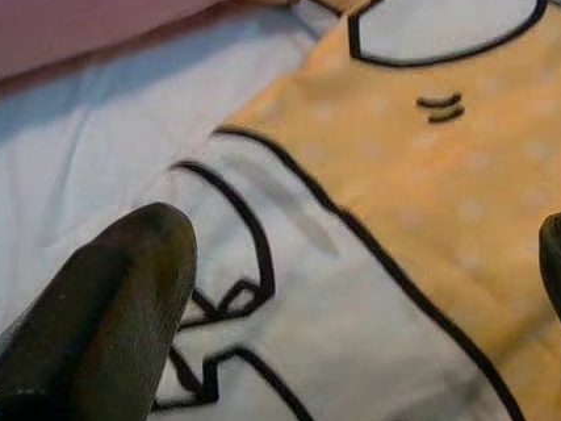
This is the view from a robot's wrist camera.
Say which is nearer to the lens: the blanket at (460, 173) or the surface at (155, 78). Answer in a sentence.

The nearer to the camera, of the blanket at (460, 173) and the surface at (155, 78), is the blanket at (460, 173).

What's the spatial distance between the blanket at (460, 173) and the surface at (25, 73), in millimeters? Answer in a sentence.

Going straight from the blanket at (460, 173) to the surface at (25, 73) covers 248 millimeters.

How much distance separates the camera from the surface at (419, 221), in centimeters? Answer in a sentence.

The surface at (419, 221) lies at roughly 24.0 centimeters from the camera.

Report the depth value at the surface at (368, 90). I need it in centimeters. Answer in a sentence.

In camera coordinates, the surface at (368, 90) has a depth of 27.1 centimeters.

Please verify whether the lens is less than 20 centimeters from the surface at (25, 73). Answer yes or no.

No.

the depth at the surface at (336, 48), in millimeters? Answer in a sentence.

The distance from the camera to the surface at (336, 48) is 281 millimeters.

